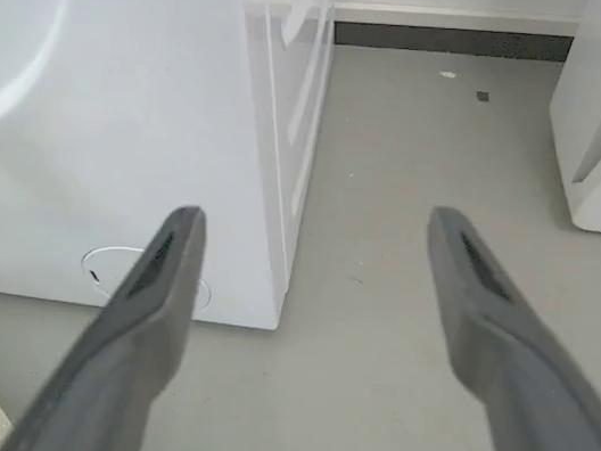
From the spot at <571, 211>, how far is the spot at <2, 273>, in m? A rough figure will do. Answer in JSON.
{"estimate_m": 0.59}
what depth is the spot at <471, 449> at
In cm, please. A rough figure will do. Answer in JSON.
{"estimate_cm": 49}
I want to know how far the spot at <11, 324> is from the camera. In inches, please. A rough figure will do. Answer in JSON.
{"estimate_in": 23}
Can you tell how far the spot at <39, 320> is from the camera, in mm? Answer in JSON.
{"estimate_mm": 575}
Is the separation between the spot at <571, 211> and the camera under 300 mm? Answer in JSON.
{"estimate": false}
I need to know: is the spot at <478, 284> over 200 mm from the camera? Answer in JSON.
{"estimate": false}
